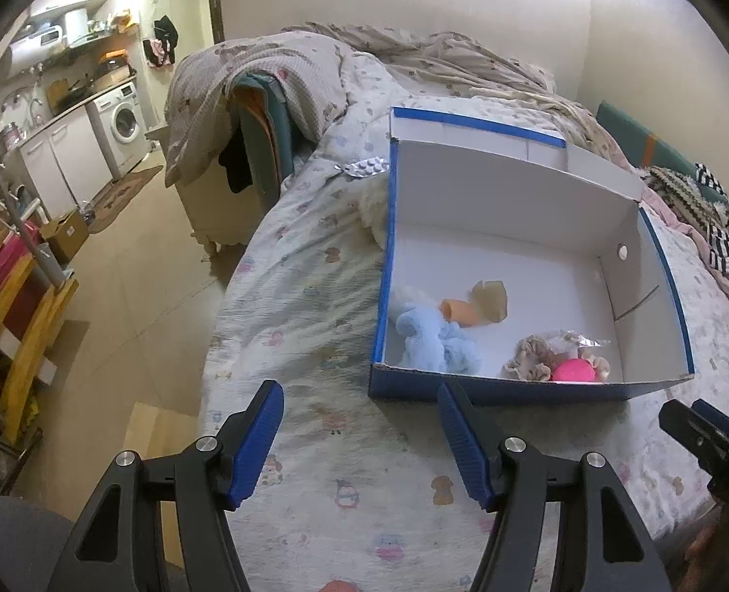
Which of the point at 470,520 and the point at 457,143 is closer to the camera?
the point at 470,520

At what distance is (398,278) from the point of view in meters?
0.335

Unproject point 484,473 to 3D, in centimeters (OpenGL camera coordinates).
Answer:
(3.2, -4.6, -6.3)

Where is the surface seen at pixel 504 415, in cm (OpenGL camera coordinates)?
(13.7, -11.6, -25.1)

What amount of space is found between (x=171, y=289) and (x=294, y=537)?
3.595ft

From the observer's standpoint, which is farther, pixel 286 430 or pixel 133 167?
pixel 133 167

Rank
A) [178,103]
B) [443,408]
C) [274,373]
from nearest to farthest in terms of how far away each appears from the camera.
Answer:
1. [443,408]
2. [274,373]
3. [178,103]

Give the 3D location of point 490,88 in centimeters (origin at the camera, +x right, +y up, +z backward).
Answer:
(54.8, 90.2, -98.0)

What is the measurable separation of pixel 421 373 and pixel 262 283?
24.0 centimetres

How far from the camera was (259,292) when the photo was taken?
1.102 ft

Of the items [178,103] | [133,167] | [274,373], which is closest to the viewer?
[274,373]

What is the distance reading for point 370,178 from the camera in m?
0.526

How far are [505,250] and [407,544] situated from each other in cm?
34.5

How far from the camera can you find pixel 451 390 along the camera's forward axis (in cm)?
10.1

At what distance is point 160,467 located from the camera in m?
0.059

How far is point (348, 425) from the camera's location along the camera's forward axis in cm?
24.8

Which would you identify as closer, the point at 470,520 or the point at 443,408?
the point at 443,408

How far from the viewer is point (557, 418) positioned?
0.244 meters

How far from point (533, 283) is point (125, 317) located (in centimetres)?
130.4

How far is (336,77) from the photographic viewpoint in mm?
743

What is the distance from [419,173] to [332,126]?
1.216ft

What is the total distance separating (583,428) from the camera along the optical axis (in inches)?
9.25

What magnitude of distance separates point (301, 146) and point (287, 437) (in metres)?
0.562
